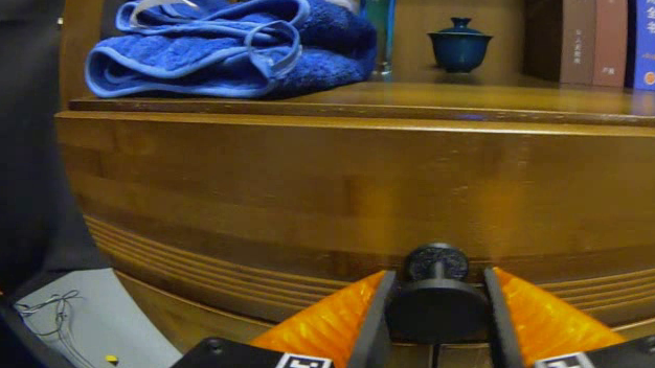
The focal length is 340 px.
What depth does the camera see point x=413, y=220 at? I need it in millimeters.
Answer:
Point x=413, y=220 sits about 137 millimeters away.
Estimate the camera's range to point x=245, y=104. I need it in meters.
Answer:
I'd say 0.150 meters.
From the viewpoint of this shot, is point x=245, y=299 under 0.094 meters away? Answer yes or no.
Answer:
No.
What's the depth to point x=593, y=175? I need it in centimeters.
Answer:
Looks like 10.7 centimeters.
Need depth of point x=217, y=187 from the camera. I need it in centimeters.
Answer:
15.9 centimeters, roughly.
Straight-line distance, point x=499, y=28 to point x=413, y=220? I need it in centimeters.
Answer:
My estimate is 40.2 centimeters.
